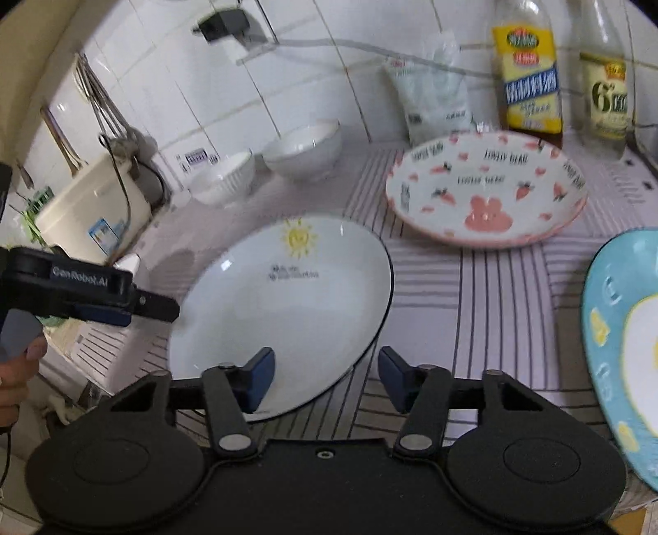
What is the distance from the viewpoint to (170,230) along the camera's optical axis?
52.1 centimetres

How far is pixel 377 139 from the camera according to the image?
44.0 centimetres

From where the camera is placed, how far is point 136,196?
1.913ft

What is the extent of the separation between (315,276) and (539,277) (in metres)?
0.19

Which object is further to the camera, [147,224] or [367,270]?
[147,224]

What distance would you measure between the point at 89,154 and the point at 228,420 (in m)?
0.96

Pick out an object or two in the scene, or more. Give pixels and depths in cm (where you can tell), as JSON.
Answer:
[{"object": "bunny plate", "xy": [485, 189], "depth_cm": 26.6}, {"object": "blue egg plate", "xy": [617, 329]}, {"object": "sunshine plate", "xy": [283, 312], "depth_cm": 26.3}, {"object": "yellow-labelled oil bottle", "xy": [528, 74], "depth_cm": 22.1}, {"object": "cream rice cooker", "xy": [94, 205], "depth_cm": 48.1}, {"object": "white bag", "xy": [436, 94], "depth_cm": 30.8}]

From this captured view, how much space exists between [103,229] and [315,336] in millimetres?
546

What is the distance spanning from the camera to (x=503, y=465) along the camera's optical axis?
44mm

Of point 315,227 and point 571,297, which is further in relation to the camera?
point 315,227

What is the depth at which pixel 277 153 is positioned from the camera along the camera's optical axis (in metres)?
0.43

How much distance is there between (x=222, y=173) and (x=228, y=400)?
1.633 ft

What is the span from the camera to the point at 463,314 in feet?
0.66

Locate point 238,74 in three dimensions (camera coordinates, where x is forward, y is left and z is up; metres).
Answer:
(0.405, 0.140, 0.345)

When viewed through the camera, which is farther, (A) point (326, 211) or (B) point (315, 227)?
(A) point (326, 211)

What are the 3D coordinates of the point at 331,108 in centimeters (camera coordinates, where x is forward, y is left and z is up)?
(42.1, -1.1, 27.3)

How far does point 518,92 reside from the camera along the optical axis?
248 millimetres

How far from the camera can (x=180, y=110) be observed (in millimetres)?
484
